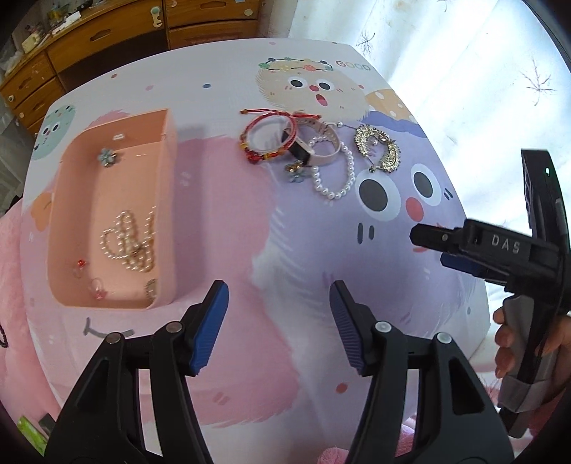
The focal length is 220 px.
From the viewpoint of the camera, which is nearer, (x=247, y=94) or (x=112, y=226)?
(x=112, y=226)

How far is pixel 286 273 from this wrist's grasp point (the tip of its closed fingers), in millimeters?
66

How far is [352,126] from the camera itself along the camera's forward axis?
26.8 cm

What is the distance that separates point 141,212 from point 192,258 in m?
0.071

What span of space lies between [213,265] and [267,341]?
0.084m

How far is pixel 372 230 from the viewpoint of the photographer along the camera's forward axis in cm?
22.5

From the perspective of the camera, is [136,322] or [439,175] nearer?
[136,322]

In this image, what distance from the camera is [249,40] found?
0.302 meters

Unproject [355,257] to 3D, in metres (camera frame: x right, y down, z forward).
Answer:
(0.076, 0.034, 0.212)

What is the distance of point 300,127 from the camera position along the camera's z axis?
0.249 metres

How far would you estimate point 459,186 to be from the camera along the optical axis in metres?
0.277

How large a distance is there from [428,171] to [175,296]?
36.7cm

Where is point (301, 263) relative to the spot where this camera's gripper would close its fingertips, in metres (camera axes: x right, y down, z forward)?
(0.020, 0.002, 0.070)

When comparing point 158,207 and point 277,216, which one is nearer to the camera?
point 158,207

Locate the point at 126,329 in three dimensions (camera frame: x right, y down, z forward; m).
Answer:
(-0.145, 0.099, 0.151)

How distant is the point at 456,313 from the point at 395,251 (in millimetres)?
156

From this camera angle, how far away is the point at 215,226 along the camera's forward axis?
0.196m

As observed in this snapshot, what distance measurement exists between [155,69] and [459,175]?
53.0 centimetres

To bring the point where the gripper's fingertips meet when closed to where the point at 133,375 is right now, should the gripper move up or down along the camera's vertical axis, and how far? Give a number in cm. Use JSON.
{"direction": "down", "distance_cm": 2.2}

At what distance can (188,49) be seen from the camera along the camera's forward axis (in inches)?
10.68

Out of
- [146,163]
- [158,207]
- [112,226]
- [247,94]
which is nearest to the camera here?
[158,207]

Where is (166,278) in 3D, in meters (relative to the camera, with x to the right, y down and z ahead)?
(-0.088, 0.042, 0.149)

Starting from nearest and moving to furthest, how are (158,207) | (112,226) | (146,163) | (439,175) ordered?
(158,207) < (112,226) < (146,163) < (439,175)

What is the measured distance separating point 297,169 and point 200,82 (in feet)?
0.639

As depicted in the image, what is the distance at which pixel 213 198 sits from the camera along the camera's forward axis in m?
0.204

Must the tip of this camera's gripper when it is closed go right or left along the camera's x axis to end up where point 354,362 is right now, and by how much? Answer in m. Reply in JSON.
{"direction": "right", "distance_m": 0.028}

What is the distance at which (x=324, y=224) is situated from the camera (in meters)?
0.216
